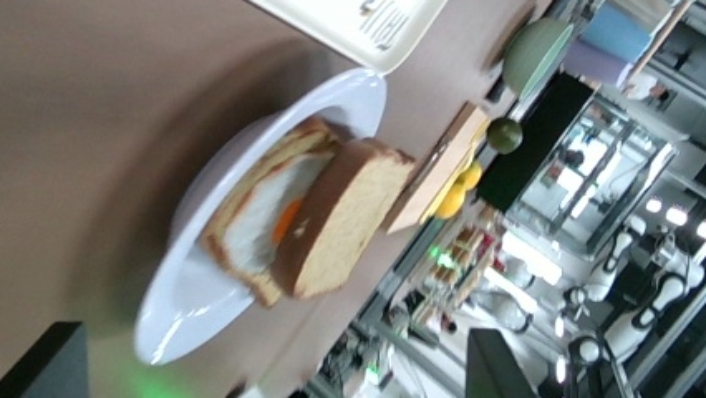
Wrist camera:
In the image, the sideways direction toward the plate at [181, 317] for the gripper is left.
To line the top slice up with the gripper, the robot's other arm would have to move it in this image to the left.
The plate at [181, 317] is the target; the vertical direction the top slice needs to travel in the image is down.
